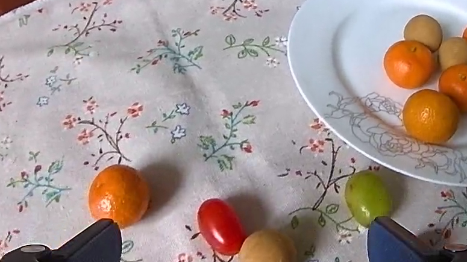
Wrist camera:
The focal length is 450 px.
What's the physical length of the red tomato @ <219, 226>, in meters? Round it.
0.03
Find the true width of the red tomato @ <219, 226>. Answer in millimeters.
20
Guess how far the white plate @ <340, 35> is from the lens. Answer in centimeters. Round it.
32
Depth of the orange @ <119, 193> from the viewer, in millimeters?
217
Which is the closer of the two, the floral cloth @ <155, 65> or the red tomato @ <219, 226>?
red tomato
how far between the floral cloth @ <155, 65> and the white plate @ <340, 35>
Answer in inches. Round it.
5
